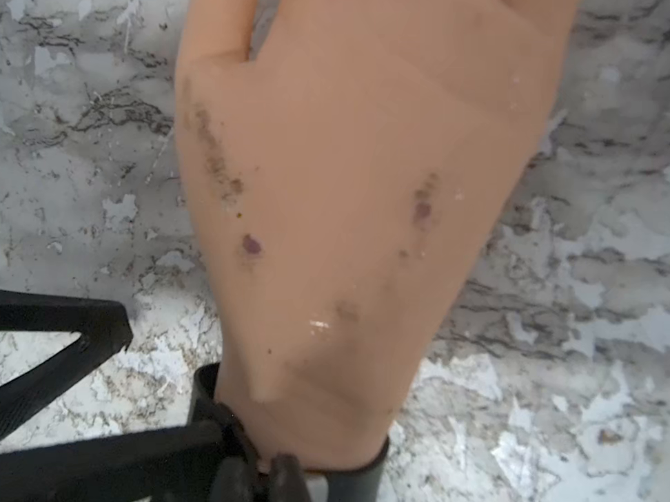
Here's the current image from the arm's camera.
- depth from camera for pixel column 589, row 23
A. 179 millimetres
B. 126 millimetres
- B.
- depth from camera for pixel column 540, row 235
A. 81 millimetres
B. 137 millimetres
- B.
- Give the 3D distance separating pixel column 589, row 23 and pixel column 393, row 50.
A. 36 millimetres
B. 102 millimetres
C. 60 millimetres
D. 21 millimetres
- C.
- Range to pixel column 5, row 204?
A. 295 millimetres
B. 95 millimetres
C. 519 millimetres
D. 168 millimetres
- D.
